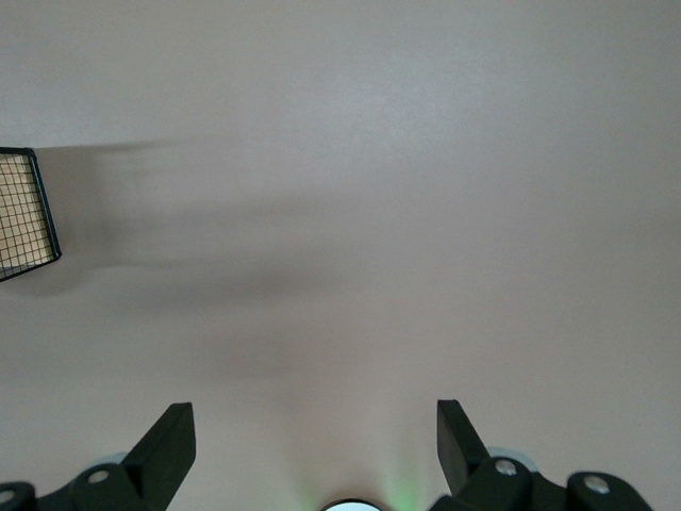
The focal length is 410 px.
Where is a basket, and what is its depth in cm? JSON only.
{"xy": [23, 213], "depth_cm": 56.8}
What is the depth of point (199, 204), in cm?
58.6
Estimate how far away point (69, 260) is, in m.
0.60
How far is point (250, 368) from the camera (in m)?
0.65
